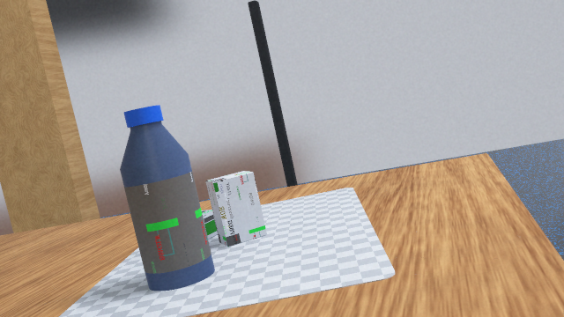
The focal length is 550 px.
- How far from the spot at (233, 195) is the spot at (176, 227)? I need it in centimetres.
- about 11 centimeters
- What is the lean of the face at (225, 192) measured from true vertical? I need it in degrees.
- about 0°
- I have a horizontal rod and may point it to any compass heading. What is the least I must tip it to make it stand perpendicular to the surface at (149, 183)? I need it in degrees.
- about 1°
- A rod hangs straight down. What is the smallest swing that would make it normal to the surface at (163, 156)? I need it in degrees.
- about 63°
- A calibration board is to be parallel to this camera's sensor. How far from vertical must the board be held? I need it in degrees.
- about 5°
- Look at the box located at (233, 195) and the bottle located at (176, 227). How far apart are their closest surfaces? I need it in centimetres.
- about 5 centimeters
